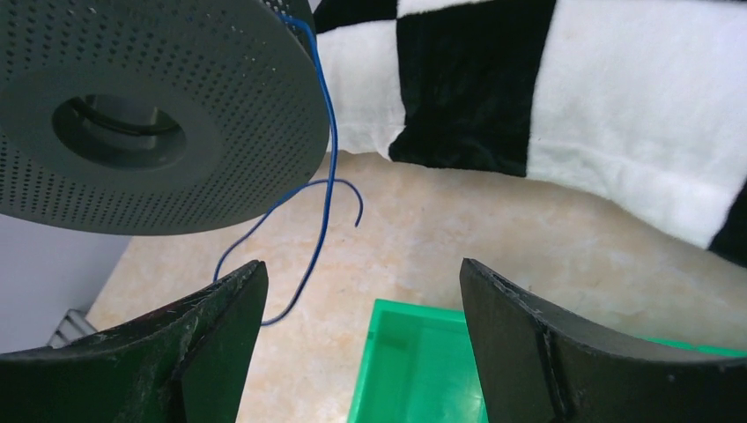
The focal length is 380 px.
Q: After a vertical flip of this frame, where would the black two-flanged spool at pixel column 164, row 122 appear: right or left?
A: left
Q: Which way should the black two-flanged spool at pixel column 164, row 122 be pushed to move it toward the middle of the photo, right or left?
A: right
